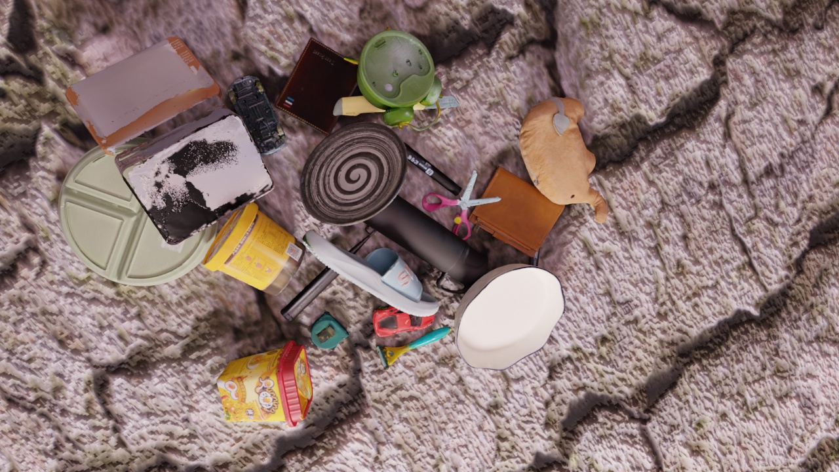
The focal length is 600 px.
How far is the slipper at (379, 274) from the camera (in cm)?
94.3
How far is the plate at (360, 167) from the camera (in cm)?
91.3
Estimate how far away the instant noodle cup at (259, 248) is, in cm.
91.1
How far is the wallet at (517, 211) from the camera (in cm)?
100.8
